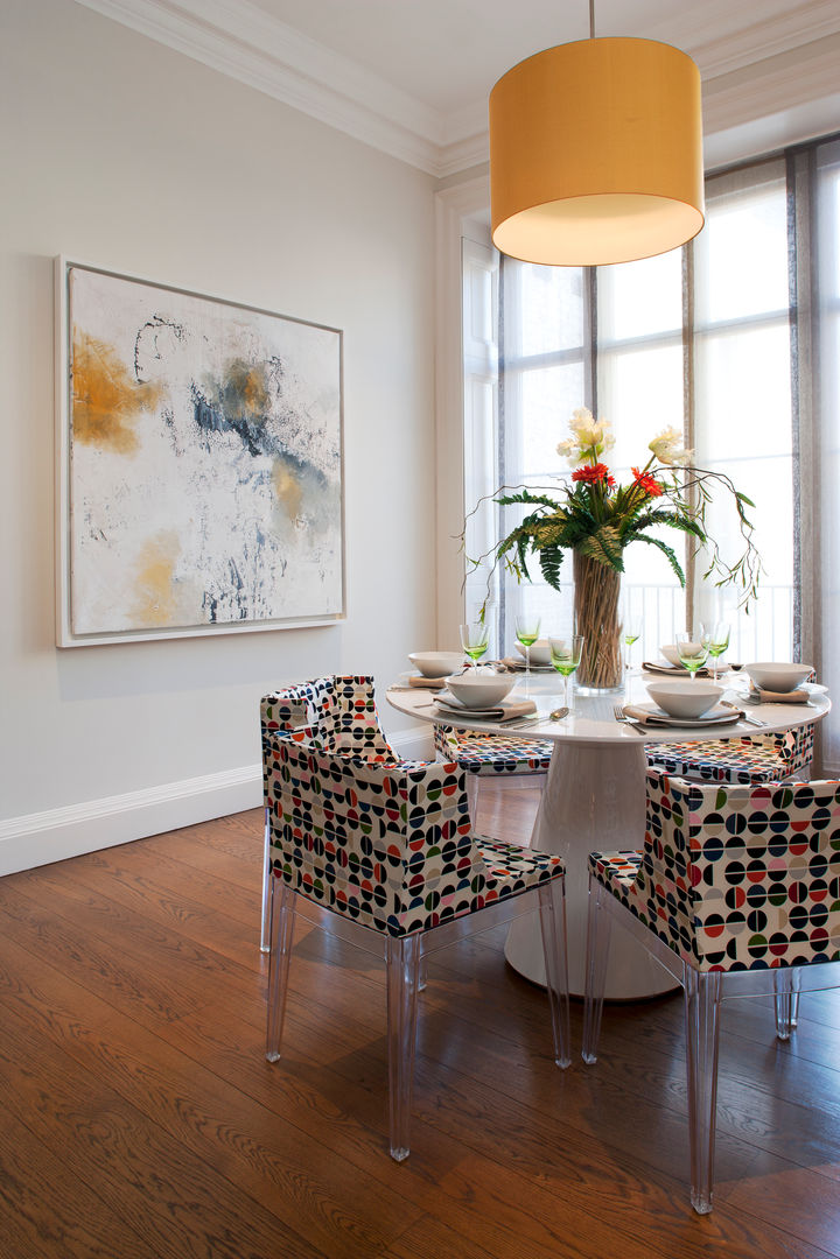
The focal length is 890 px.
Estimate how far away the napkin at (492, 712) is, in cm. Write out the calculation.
Endpoints: (435, 703), (537, 710)
Physical size: about 22.6 cm
Apparent size = sqrt((537 - 435)^2 + (710 - 703)^2) = 102 px
Depth = focal length * physical size / apparent size = 890 * 22.6 / 102 = 197.2 cm
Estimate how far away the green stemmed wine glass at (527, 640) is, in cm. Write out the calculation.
Endpoints: (529, 622), (526, 686)
Physical size: about 16.2 cm
Apparent size = sqrt((529 - 526)^2 + (686 - 622)^2) = 64 px
Depth = focal length * physical size / apparent size = 890 * 16.2 / 64 = 225.3 cm
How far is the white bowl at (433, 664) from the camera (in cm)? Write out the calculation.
Endpoints: (409, 661), (465, 661)
Physical size: about 15.5 cm
Apparent size = 465 - 409 = 56 px
Depth = focal length * physical size / apparent size = 890 * 15.5 / 56 = 246.3 cm
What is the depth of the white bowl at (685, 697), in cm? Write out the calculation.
Endpoints: (646, 690), (725, 690)
Physical size: about 16.3 cm
Apparent size = 725 - 646 = 79 px
Depth = focal length * physical size / apparent size = 890 * 16.3 / 79 = 183.6 cm
